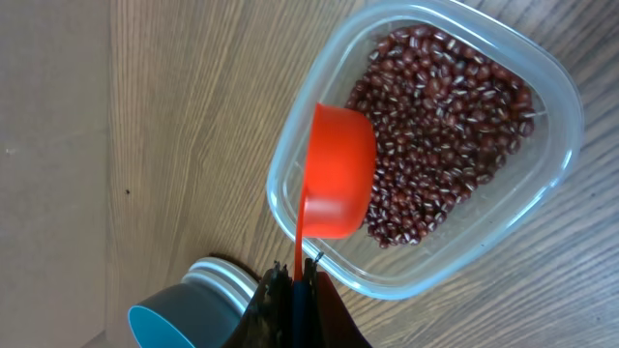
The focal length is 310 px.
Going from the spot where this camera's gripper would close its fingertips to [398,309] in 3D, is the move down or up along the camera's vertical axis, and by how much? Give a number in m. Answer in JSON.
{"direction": "down", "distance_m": 0.091}

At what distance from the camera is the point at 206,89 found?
30.2 cm

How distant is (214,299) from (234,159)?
16.3 cm

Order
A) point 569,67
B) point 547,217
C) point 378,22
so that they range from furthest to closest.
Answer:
1. point 547,217
2. point 569,67
3. point 378,22

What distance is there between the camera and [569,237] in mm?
192

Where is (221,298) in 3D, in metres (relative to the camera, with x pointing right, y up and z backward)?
(-0.098, -0.145, -0.360)

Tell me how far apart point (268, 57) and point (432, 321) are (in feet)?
0.87

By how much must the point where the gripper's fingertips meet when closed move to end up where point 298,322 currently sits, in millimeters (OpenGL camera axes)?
(-2, 0, 22)

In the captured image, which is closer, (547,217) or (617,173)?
(617,173)

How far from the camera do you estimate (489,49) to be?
11.7cm

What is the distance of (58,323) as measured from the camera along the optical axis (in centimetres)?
68.4

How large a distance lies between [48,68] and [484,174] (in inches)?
16.08

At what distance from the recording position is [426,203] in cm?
19.8

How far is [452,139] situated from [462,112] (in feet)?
0.06

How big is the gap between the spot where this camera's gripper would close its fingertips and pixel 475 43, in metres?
0.11

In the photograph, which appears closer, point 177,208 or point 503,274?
point 503,274

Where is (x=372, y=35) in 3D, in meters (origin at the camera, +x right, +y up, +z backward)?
(0.031, 0.065, -0.148)

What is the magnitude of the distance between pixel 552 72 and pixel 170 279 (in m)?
0.56

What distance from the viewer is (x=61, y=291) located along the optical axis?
2.005ft

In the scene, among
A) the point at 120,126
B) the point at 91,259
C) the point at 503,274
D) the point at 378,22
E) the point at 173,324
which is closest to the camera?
the point at 378,22

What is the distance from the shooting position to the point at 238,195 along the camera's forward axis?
341 millimetres

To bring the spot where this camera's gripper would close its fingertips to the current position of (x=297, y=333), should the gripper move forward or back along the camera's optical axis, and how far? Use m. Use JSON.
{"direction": "back", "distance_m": 0.023}

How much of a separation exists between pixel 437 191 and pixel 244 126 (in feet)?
0.60

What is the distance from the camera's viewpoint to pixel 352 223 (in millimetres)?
128

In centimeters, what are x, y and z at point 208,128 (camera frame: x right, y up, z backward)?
(-10.1, 4.6, -32.3)

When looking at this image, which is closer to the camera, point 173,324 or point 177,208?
point 173,324

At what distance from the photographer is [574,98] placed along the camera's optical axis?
113 millimetres
